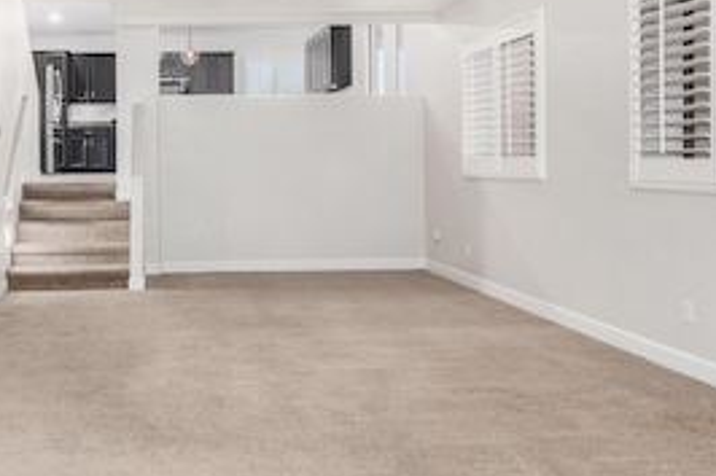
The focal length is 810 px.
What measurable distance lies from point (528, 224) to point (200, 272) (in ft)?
11.5

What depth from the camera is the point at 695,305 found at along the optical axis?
4.72 m

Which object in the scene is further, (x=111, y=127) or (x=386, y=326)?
(x=111, y=127)

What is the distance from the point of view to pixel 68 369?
14.4ft

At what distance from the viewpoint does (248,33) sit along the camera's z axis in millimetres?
12458

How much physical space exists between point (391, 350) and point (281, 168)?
13.0 ft

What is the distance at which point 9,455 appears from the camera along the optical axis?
3.07 metres

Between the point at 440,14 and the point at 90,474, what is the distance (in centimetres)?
625

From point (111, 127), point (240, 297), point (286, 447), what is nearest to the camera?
point (286, 447)

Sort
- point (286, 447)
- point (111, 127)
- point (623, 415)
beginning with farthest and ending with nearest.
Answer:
point (111, 127), point (623, 415), point (286, 447)

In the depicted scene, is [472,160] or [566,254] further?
[472,160]

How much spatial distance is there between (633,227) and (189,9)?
13.6ft

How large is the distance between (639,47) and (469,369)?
6.76ft

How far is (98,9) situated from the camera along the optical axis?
9421mm

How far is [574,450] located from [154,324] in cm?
315

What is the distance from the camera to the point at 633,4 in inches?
196

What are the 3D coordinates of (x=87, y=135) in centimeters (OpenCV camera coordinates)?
(-401, -151, 1141)

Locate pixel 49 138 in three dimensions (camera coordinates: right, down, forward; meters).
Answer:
(-4.41, -1.41, 10.92)

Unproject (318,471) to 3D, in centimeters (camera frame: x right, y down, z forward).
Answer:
(-17, 85, 314)

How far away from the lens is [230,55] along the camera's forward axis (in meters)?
12.3

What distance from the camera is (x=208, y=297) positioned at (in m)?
6.97

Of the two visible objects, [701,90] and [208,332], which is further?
[208,332]

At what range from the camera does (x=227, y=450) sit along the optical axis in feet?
10.8
